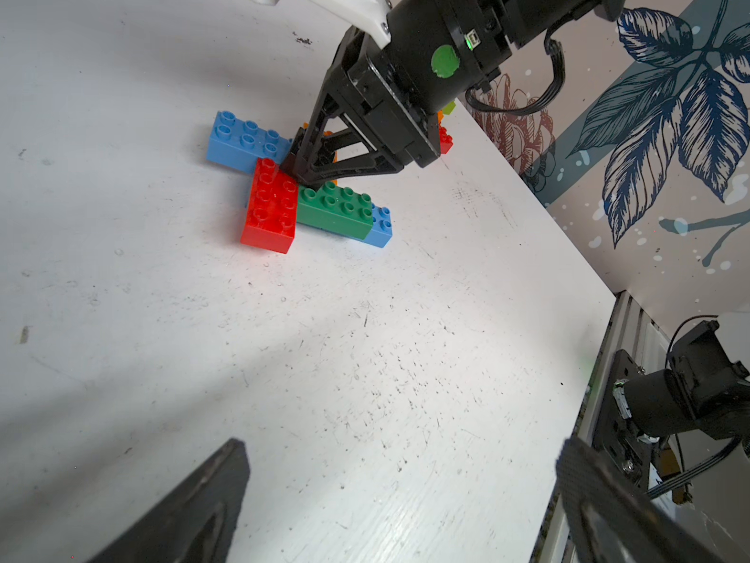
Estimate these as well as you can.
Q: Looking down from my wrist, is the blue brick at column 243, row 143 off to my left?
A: yes
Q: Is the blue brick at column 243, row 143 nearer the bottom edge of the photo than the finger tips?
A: no
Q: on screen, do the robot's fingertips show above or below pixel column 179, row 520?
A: above
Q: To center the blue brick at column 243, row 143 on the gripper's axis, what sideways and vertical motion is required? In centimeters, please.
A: 11.5 cm left / 5.9 cm up
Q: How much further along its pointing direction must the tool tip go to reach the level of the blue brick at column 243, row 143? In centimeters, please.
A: roughly 18.6 cm
